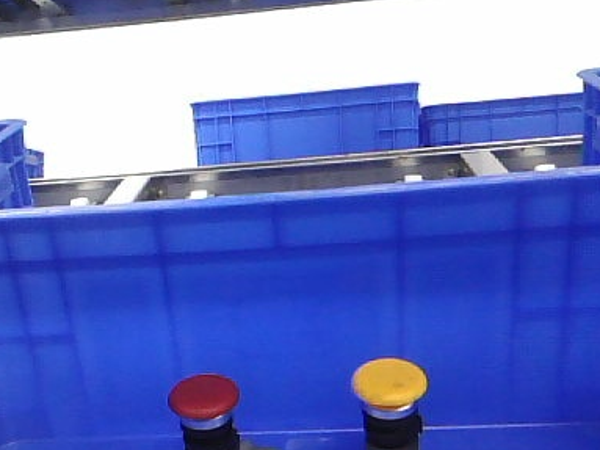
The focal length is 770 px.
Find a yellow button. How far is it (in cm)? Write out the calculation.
Location: (386, 381)
Endpoints: (353, 383), (426, 383)
Size in the image = 426 − 353 = 73 px
Physical size ≈ 3.7 cm
Distance from the camera = focal length × physical size / size in the image = 770 × 3.7 / 73 = 39.0 cm
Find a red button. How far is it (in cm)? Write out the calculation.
Location: (206, 395)
Endpoints: (169, 396), (238, 396)
Size in the image = 238 − 169 = 69 px
Physical size ≈ 3.7 cm
Distance from the camera = focal length × physical size / size in the image = 770 × 3.7 / 69 = 41.3 cm
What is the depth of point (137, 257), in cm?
45.9
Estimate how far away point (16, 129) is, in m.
0.747
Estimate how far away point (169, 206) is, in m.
0.446
